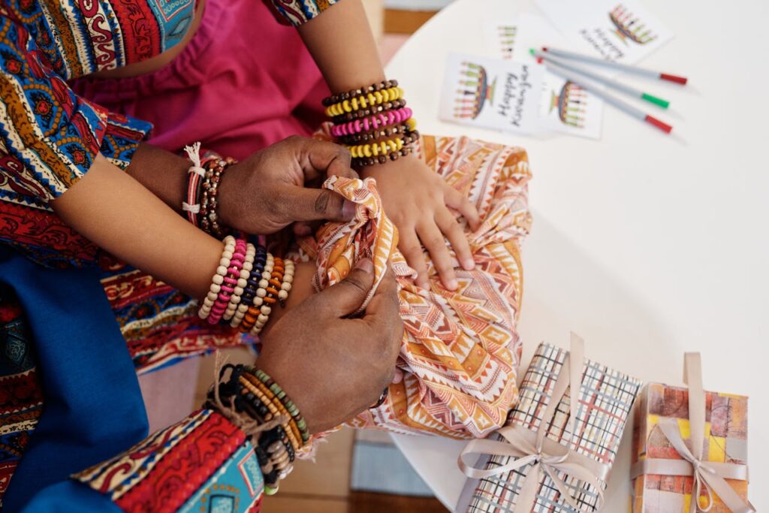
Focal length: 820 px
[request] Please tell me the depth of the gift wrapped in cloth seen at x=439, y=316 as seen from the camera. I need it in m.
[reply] 0.638 meters.
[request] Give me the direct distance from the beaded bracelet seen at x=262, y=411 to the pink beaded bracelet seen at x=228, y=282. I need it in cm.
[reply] 11.8 centimeters.
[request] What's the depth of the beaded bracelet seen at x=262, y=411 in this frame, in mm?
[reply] 543 millimeters.
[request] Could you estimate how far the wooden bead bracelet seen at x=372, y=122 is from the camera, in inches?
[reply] 27.0 inches.
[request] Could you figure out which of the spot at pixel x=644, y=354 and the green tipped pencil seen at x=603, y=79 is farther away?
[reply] The green tipped pencil seen at x=603, y=79.
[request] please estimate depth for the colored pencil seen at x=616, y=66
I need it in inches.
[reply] 32.6 inches.
